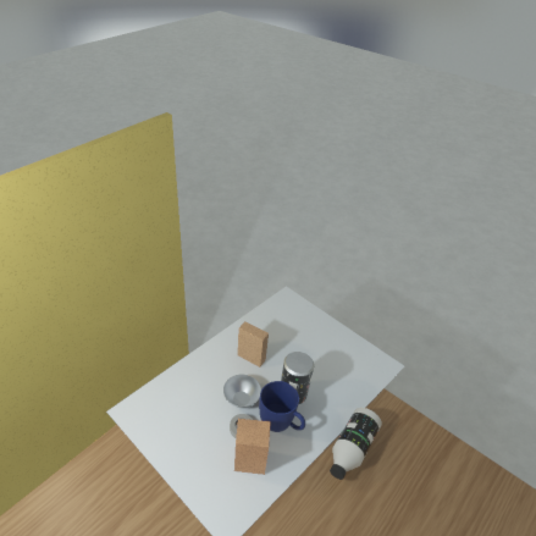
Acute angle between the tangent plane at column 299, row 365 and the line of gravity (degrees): 90°
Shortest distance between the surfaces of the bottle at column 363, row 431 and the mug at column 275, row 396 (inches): 2.7 in
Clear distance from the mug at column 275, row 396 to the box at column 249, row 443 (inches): 1.6 in
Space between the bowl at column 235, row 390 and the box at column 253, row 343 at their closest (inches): 2.3 in
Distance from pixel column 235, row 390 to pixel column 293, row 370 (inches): 6.6 in
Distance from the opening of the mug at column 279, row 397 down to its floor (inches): 3.1 in
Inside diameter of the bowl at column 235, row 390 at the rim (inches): 3.3 in
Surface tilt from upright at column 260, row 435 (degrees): 90°
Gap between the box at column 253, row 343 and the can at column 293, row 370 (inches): 2.8 in
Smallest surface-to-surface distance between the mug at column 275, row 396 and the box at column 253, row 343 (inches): 4.0 in
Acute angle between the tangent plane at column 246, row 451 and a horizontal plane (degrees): 89°
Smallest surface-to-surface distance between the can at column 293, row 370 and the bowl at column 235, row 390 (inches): 1.8 in
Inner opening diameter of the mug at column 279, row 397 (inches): 3.1 in
